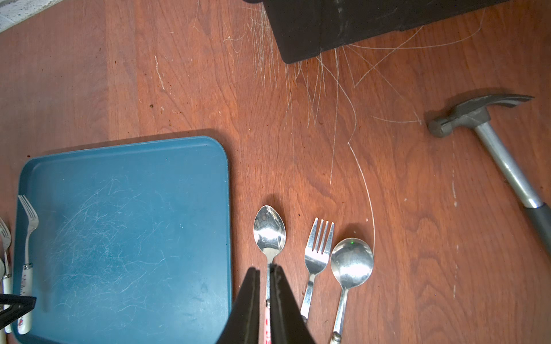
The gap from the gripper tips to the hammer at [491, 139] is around 0.205 m.
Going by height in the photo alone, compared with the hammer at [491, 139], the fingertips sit lower.
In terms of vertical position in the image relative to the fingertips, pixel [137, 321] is further down.
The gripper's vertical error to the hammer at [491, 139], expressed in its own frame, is 0.038 m up.
